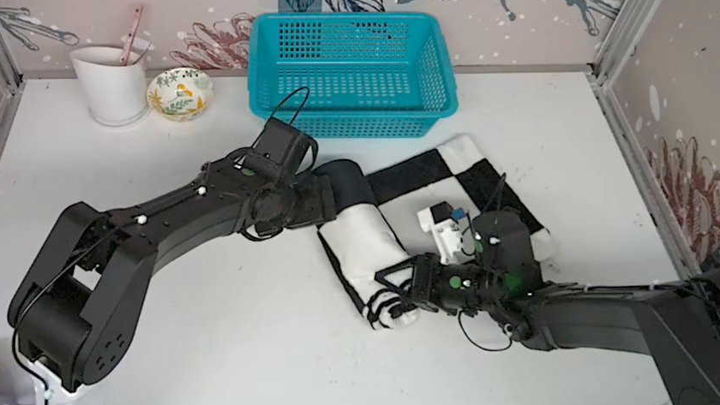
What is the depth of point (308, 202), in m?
0.86
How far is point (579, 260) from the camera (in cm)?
96.9
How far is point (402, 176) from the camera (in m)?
1.05
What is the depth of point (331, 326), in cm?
91.8
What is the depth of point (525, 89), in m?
1.21
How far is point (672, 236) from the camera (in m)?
1.06
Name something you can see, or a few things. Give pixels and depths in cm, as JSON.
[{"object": "black white checkered pillowcase", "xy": [374, 228], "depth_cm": 93.1}, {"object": "white mug with straw", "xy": [111, 76], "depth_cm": 106.2}, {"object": "teal plastic basket", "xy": [339, 75], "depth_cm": 123.2}, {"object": "small floral ceramic bowl", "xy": [181, 95], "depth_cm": 119.4}]
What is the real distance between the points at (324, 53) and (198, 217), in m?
0.69
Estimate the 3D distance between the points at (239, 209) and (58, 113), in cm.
63.8
